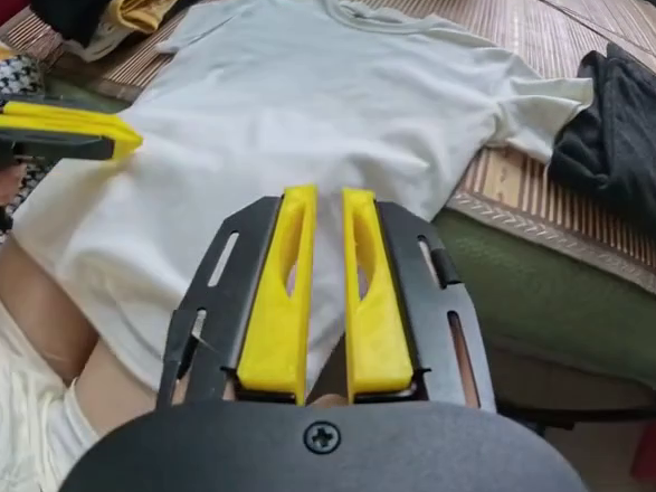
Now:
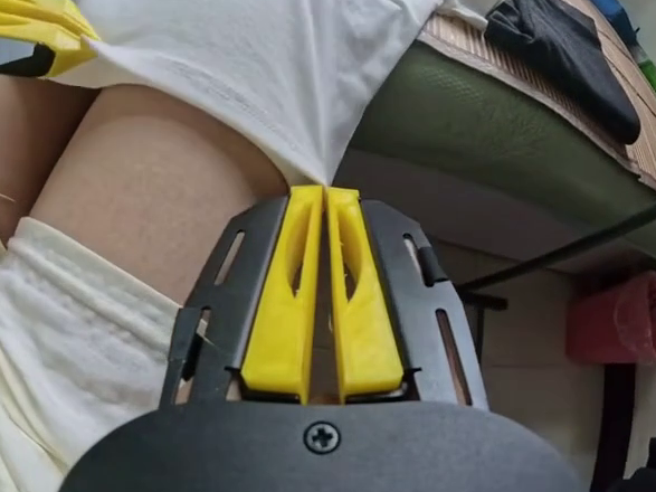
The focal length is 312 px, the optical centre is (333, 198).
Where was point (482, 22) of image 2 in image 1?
[545, 155]
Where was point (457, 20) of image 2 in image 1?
[514, 154]
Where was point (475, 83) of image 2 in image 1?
[521, 254]
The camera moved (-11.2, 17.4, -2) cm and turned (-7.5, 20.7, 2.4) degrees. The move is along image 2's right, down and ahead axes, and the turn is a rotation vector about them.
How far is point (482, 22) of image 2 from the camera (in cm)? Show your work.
Match in image 1: (545, 155)
Lens distortion: too large to triangulate
Depth ≈ 43.8 cm
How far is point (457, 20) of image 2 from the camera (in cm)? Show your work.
Match in image 1: (514, 154)
Lens distortion: too large to triangulate
Depth ≈ 45.1 cm
